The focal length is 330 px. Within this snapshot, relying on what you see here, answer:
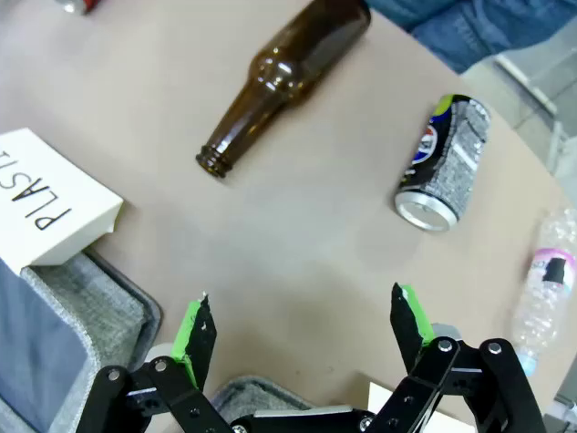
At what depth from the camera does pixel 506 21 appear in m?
0.244

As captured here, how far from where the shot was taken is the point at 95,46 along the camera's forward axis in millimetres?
251

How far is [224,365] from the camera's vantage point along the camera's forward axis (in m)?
0.235

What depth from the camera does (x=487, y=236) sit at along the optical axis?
0.274m

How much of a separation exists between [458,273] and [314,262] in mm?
132

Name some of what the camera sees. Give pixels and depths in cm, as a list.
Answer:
- dark can (445, 161): 23.0 cm

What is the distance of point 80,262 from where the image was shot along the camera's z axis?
196 millimetres

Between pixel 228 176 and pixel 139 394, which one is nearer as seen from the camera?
pixel 139 394

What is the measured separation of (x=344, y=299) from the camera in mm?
252

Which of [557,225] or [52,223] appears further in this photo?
[557,225]

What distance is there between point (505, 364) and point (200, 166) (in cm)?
23.4

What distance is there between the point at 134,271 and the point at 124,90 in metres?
0.154

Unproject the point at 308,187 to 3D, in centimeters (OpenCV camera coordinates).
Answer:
(1.6, -2.3, 25.9)

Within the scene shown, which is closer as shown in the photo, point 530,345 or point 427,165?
point 427,165

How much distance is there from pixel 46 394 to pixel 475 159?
1.380ft

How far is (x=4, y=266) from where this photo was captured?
0.213 metres

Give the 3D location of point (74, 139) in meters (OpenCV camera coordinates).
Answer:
(-0.184, -0.067, 0.240)

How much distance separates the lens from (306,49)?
0.226 meters
